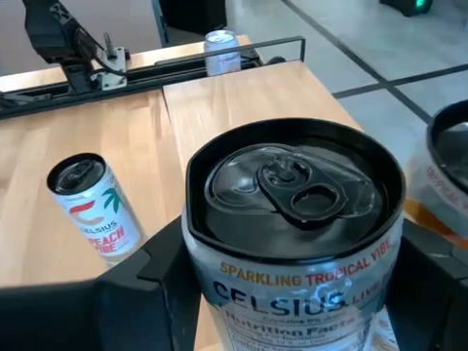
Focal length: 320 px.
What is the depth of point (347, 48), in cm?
237.1
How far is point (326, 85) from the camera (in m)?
2.023
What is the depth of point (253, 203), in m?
0.083
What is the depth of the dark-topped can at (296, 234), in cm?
7.5
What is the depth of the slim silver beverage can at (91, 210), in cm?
30.3
